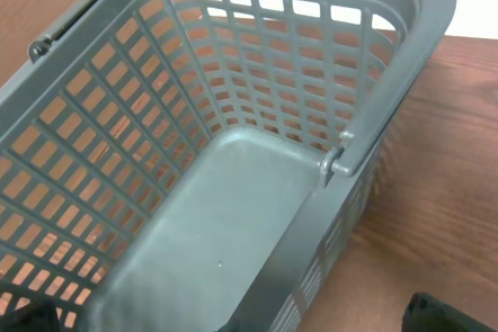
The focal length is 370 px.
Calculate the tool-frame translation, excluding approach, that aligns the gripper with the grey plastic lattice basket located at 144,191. 10.5 cm to the left; 13.8 cm down
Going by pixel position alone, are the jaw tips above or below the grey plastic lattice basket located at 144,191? Below
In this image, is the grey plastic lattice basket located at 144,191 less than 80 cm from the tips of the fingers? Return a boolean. True
